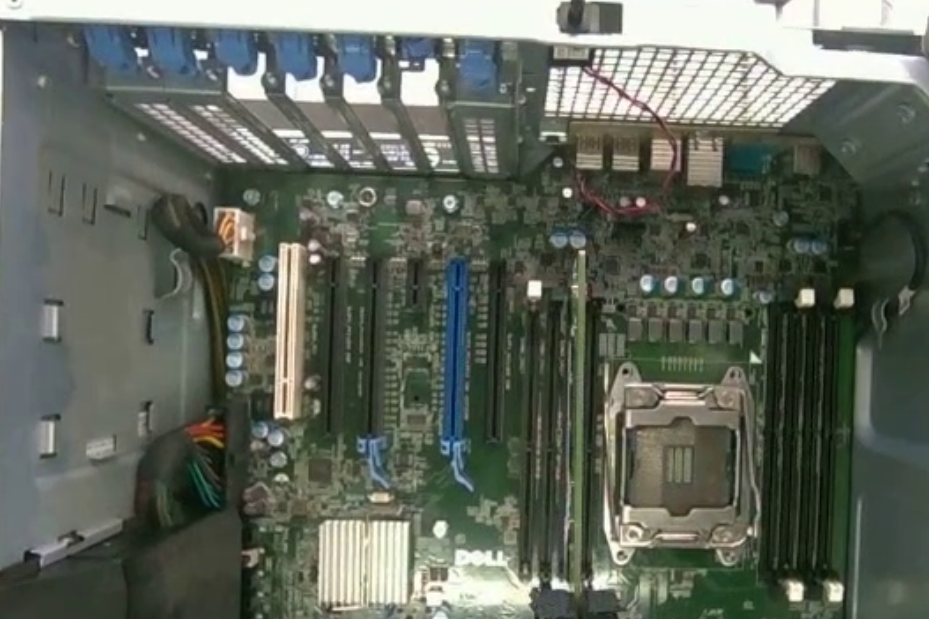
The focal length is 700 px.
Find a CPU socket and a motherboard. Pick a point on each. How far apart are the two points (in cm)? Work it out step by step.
CPU socket: at (681, 491), depth ≈ 35.9 cm
Motherboard: at (568, 376), depth ≈ 35.5 cm
Offset across the image ≈ 8.3 cm
Depth offset = 35.9 − 35.5 = 0.4 cm
Distance = √(offset across the image² + depth offset²) = √(8.3² + 0.4²) = 8.3 cm
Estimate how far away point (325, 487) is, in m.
0.35
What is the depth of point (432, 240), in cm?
35.7
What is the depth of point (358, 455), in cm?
35.5
